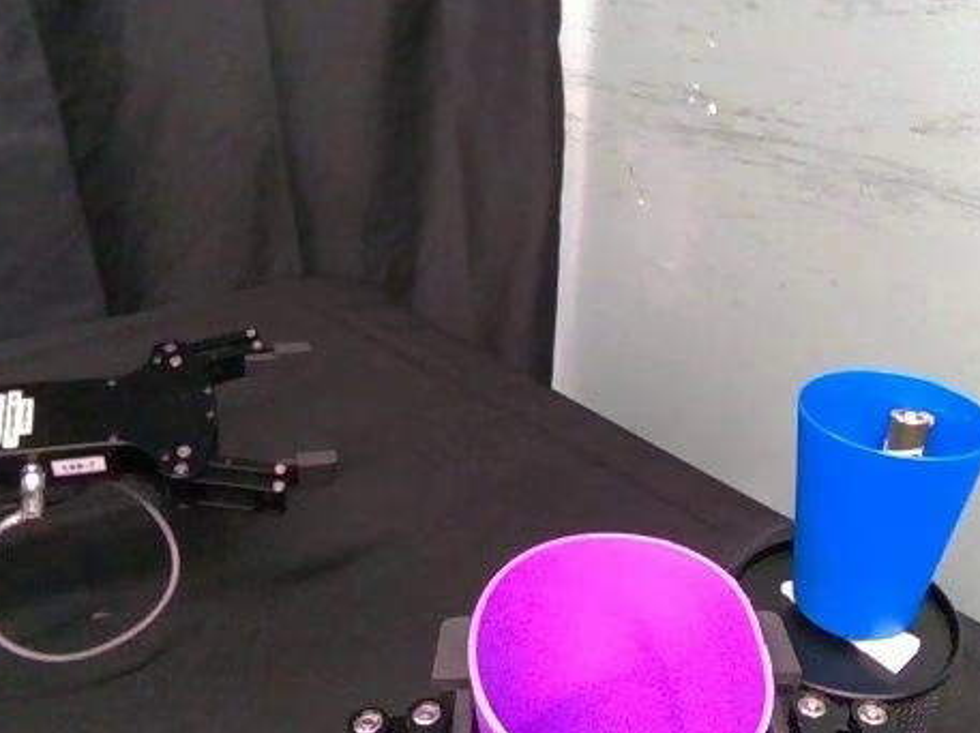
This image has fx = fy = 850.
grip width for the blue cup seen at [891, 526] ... 5.4 cm.
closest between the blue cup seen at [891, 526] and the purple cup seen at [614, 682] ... The purple cup.
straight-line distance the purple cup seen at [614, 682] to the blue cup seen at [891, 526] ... 13.9 cm.
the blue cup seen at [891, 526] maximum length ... 9.6 cm.
